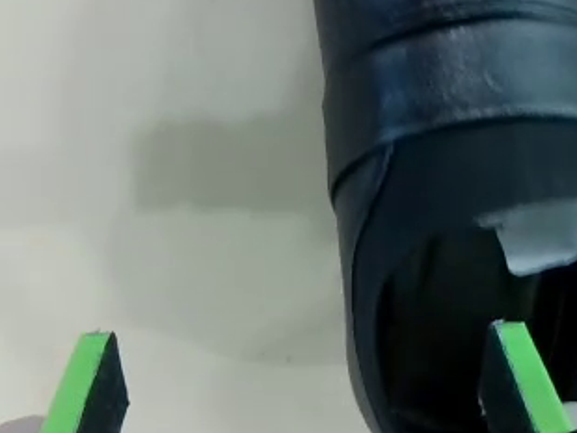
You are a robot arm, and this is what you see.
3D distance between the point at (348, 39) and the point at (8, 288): 173 millimeters
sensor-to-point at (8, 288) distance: 248 millimeters
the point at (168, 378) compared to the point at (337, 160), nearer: the point at (337, 160)
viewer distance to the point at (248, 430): 277 millimeters
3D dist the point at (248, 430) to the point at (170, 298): 72 millimeters
